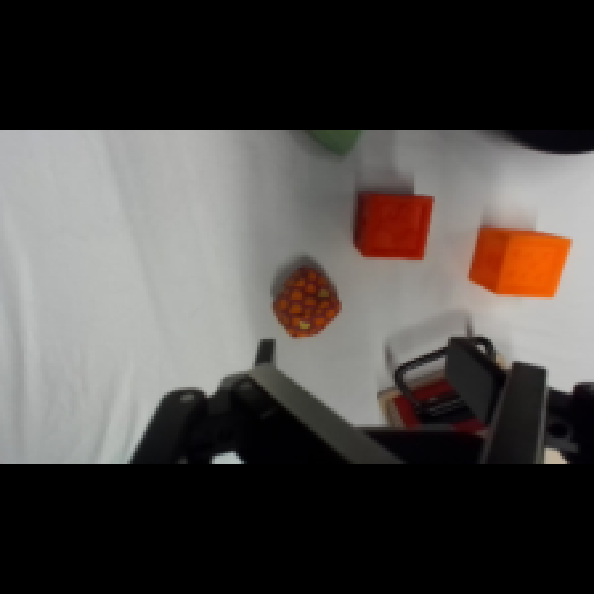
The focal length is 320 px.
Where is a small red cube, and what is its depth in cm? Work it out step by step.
Location: (388, 226)
Endpoints: (359, 224), (428, 228)
Span in pixels = sqrt((428 - 359)^2 + (228 - 224)^2) = 69 px
Actual span ≈ 6.0 cm
Depth = focal length * actual span / span in pixels = 320 * 6.0 / 69 = 27.8 cm
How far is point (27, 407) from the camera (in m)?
0.410
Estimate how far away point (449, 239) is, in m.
0.338
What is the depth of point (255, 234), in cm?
33.6
